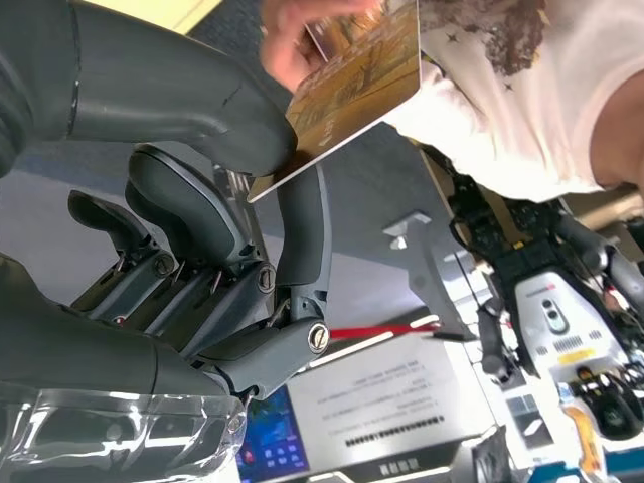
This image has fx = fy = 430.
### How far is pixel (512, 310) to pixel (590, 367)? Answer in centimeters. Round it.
32 cm

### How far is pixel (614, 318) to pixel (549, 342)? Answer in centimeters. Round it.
24 cm

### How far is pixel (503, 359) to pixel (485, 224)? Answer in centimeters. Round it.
58 cm

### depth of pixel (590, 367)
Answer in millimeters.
1617 mm

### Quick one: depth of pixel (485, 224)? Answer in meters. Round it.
1.96 m

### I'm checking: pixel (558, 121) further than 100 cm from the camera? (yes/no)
no

